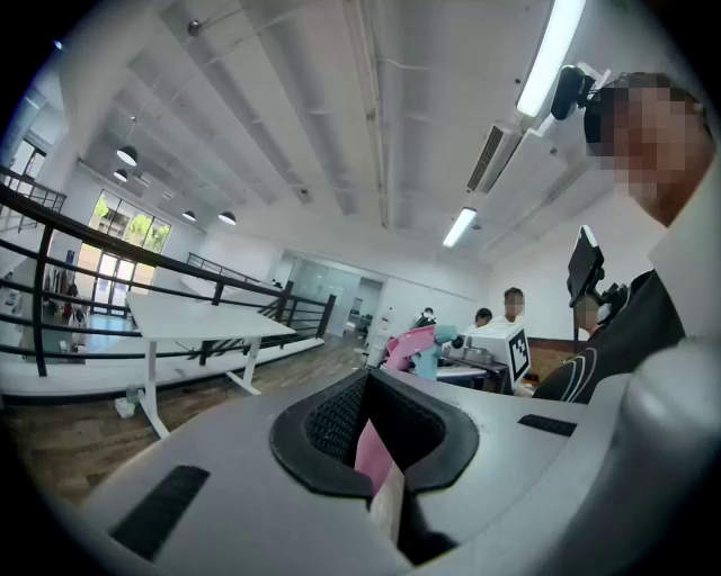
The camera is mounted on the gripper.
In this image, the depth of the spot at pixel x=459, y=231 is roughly 2.7 m.
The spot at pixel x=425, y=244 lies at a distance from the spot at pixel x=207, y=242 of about 8.4 m.
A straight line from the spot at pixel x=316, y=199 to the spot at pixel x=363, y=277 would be 3.3 m long.
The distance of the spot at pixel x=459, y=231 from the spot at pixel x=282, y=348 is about 3.8 m.
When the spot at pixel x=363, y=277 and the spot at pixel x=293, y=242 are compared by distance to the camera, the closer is the spot at pixel x=293, y=242.
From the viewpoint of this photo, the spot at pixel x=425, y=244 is 4.4 m away.
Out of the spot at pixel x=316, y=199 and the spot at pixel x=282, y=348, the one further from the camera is the spot at pixel x=316, y=199.
